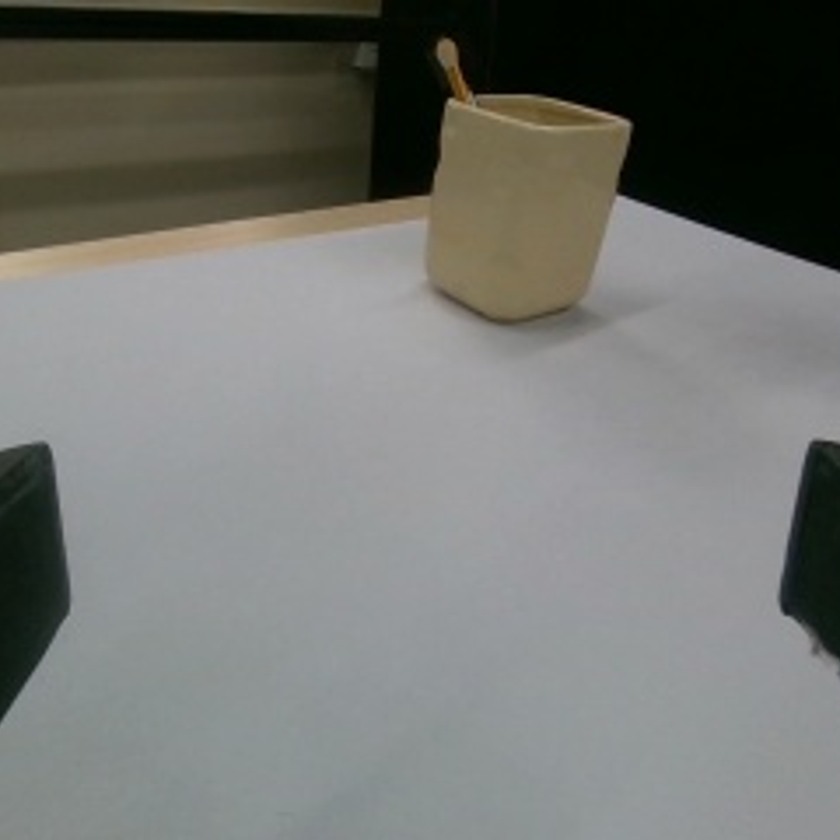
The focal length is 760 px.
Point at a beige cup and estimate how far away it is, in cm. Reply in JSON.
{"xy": [530, 148], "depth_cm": 38.2}
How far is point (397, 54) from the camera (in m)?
1.422
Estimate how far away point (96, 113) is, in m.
1.473
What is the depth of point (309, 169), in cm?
180.6
